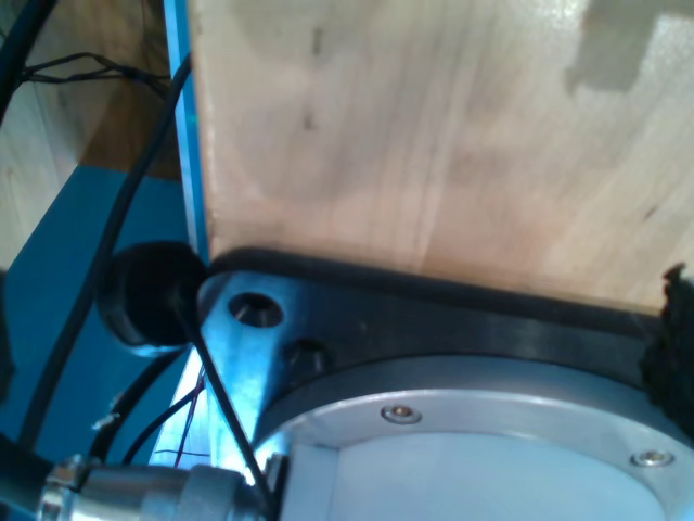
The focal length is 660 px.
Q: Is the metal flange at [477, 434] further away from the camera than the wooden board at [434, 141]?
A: Yes.
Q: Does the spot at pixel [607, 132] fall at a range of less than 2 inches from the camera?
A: No.
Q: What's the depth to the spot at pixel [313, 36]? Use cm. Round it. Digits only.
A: 10
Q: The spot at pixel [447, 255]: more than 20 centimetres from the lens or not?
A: No.
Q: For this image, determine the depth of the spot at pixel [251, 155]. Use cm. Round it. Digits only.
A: 12
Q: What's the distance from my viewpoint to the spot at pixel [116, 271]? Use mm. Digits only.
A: 147
